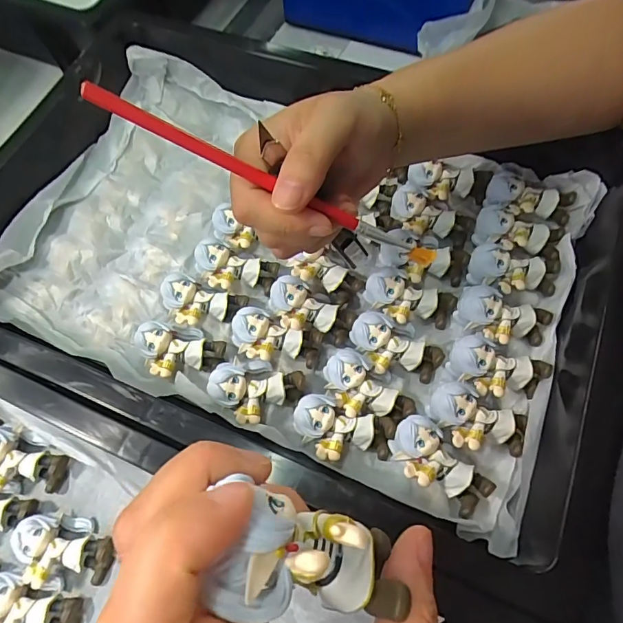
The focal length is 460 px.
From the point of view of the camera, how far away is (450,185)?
0.362 m

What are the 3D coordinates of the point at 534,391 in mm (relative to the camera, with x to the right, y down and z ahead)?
(147, 53, 300)

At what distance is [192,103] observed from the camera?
16.33 inches

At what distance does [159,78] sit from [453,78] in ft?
0.910

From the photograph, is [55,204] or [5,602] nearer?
[5,602]

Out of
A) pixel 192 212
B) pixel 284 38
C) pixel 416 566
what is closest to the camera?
pixel 416 566

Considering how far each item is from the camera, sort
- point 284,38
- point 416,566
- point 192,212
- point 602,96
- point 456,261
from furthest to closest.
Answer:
point 284,38, point 192,212, point 456,261, point 602,96, point 416,566

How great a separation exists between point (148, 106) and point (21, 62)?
203 millimetres

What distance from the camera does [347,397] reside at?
297 mm

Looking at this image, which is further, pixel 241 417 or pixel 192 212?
pixel 192 212

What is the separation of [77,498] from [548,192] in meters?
0.405

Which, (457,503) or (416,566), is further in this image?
(457,503)

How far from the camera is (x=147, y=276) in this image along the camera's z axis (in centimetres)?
36.1

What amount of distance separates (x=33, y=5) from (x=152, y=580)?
0.482m

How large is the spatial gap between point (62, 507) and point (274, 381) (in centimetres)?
17.3

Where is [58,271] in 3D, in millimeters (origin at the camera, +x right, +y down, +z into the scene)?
(-201, -31, 362)

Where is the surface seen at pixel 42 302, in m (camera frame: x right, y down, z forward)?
(-0.207, -0.007, 0.351)

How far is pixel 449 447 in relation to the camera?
294 millimetres

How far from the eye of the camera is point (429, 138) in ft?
0.846

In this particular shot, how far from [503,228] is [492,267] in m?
0.035

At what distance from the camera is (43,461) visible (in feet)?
1.031

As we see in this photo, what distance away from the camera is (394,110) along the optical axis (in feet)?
0.753

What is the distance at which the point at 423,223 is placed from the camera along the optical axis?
0.341 m
